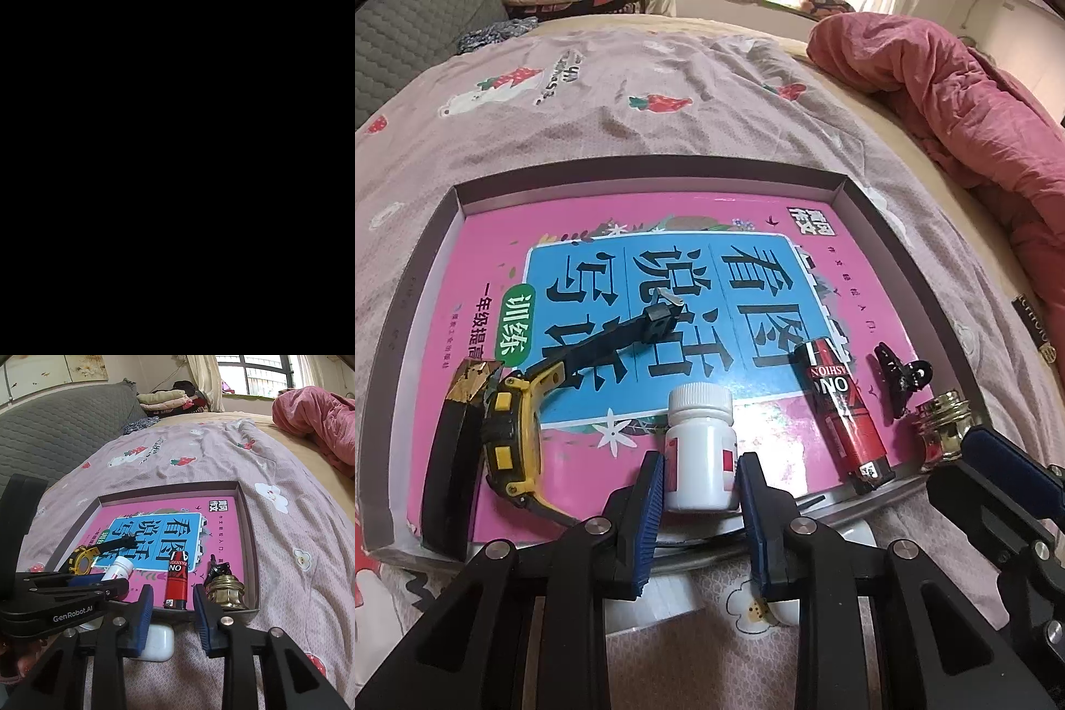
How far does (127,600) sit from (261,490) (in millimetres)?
299

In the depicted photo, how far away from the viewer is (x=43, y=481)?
0.080 metres

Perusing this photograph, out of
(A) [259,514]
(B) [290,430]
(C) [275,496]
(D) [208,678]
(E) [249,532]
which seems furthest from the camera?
(B) [290,430]

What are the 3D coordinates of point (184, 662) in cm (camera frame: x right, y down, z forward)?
(0.7, 12.7, 12.9)

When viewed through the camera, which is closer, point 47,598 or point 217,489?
point 47,598

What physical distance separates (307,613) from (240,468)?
33.2cm

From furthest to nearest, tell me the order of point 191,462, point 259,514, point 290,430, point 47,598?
1. point 290,430
2. point 191,462
3. point 259,514
4. point 47,598

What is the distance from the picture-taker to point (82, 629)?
156 millimetres

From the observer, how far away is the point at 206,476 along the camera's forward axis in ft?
1.216

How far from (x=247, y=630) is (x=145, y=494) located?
1.002ft

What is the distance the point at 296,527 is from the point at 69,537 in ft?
1.296

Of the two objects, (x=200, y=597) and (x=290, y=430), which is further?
(x=290, y=430)

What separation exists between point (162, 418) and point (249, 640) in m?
1.838

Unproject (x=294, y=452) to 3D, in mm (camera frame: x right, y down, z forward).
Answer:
(420, -299, 448)

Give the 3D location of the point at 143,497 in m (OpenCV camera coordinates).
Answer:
(-0.068, -0.072, 0.331)

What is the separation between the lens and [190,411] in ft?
4.823

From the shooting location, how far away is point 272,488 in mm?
306

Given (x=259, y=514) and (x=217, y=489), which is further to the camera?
(x=217, y=489)

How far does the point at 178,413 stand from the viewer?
146.2cm

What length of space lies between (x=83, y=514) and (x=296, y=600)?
0.386m

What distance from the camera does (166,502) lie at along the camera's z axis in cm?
31.8

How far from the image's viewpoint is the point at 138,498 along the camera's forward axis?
0.335m

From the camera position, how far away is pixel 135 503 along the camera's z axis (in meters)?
0.338
